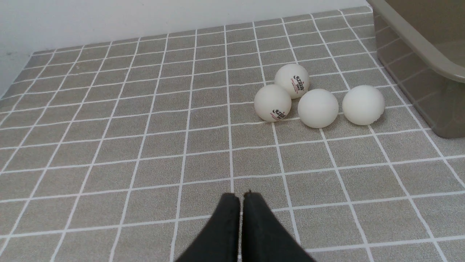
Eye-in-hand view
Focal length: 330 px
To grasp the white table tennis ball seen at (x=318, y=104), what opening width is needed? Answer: 0.039 metres.
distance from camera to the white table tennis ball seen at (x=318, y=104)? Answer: 0.318 metres.
